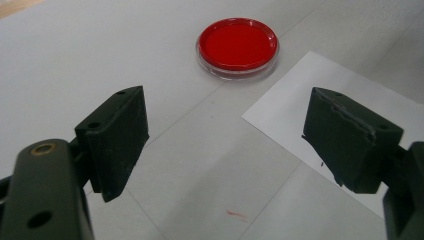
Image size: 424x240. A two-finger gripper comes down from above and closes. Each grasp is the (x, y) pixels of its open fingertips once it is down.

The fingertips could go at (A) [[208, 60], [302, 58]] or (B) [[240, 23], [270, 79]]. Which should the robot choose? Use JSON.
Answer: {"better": "B", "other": "finger_hits_object"}

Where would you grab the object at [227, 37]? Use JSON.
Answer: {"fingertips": [[192, 51], [282, 53]]}

